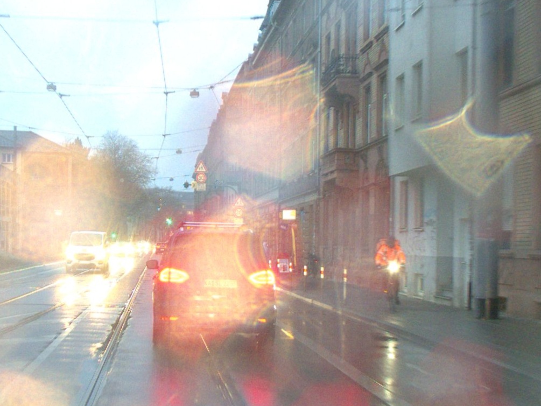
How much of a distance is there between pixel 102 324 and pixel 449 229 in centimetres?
1414

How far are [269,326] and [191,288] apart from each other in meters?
1.18

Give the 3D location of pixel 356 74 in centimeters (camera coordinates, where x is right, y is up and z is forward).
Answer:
(333, 481, 3463)

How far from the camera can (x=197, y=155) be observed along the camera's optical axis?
53.4m

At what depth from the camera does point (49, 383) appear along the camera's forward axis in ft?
29.8

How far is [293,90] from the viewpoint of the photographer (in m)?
49.7

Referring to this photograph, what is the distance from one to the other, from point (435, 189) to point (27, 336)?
44.7 ft

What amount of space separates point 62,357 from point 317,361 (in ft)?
11.3

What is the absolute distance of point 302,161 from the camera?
46575mm

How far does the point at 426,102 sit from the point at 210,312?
12775 mm

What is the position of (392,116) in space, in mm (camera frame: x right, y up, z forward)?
(3579, 2423, 26183)

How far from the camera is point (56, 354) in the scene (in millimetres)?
11518

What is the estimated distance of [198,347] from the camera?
11.7 m

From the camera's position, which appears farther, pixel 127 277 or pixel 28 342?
pixel 28 342

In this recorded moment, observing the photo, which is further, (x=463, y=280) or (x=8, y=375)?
(x=463, y=280)

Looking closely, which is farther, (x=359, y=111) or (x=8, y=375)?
(x=359, y=111)

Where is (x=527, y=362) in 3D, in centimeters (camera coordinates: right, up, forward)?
(323, -192, 1115)

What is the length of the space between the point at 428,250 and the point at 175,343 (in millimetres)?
14164

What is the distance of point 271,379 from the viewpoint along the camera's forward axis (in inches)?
463

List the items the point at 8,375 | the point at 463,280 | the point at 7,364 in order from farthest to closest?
the point at 463,280 > the point at 7,364 > the point at 8,375

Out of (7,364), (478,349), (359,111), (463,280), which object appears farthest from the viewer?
(359,111)

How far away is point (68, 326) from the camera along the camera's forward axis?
51.1 feet

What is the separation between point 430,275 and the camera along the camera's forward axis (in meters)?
24.1
